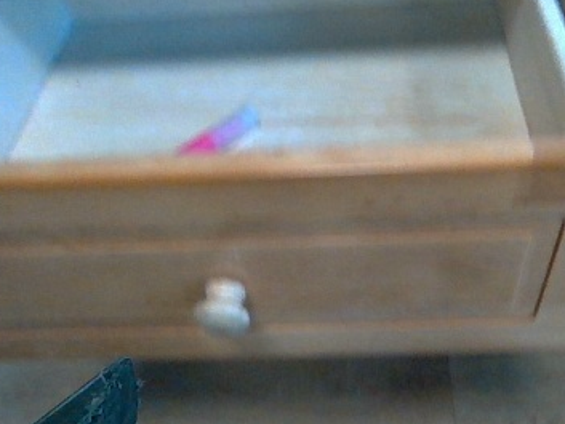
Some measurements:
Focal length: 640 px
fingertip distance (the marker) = 32 centimeters
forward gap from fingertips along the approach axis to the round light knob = 17 centimeters
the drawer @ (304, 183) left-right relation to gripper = left
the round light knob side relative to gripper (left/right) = left
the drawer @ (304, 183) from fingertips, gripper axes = left 2 centimeters; down 4 centimeters; forward 15 centimeters
